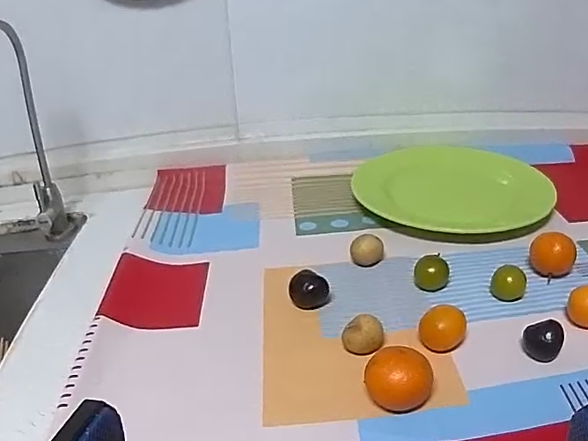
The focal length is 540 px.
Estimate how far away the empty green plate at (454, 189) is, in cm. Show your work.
Physical span ≈ 21.8 cm
Edges: (350, 185), (557, 199)
Span in pixels = √((557 − 350)² + (199 − 185)²) = 207 px
Distance = focal length × physical span / span in pixels = 540 × 21.8 / 207 = 56.9 cm
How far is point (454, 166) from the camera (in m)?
0.635
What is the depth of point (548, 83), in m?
0.654
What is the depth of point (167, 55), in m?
0.585
